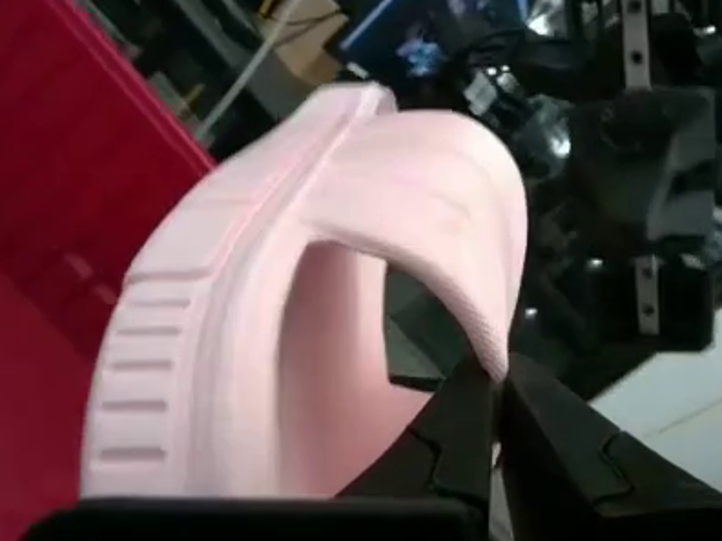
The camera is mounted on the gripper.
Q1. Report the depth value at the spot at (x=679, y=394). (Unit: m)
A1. 2.458 m.

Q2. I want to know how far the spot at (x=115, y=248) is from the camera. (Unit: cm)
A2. 50.6 cm.

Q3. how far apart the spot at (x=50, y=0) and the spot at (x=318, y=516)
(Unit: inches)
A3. 20.9 in.

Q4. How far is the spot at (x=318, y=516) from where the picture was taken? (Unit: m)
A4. 0.036 m.

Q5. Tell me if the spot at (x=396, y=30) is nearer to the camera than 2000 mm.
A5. Yes.

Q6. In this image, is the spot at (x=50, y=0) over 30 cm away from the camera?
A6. Yes.

